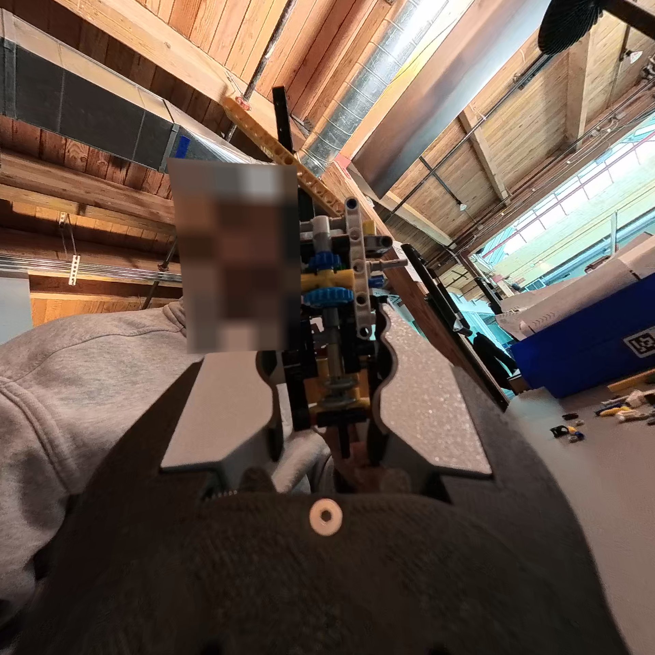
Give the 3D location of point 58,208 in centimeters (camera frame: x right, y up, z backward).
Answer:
(-197.3, 87.4, -201.3)

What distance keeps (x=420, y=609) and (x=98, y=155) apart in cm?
309.1

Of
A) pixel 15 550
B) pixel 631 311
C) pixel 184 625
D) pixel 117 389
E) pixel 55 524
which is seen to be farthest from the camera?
pixel 631 311

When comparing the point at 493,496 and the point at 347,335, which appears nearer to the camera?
the point at 493,496

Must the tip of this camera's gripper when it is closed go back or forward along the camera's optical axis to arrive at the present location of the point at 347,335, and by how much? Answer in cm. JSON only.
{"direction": "back", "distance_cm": 1.9}

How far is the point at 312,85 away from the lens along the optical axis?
2.384m

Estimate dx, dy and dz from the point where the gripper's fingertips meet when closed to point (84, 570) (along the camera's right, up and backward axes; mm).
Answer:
(-41, -56, 106)

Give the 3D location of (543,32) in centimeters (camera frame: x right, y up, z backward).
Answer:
(95.9, 130.9, -122.0)

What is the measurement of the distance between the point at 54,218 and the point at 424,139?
317.9 centimetres

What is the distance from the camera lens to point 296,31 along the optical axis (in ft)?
6.701

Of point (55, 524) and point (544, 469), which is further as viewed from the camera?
point (55, 524)

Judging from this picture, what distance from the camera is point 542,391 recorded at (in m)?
0.543

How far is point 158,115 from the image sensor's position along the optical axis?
1454 millimetres

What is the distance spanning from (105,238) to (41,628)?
3.602 m

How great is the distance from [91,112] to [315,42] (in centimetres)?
178.9

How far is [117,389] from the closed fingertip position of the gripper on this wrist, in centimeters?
23.0

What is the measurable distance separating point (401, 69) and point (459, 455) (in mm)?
2721

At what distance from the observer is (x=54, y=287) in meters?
2.747

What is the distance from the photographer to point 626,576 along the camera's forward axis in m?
0.121

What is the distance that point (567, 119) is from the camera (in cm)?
430.0

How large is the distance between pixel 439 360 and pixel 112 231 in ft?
11.587

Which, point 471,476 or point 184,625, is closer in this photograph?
point 184,625

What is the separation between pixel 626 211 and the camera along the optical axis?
4.558 metres

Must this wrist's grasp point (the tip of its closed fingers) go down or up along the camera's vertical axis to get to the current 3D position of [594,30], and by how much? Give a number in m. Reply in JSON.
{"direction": "up", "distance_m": 3.235}

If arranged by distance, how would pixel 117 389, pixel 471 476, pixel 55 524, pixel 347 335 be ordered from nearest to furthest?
pixel 471 476, pixel 347 335, pixel 55 524, pixel 117 389

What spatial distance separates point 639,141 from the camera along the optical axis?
4442 mm

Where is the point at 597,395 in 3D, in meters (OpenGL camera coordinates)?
(0.354, -0.090, -0.360)
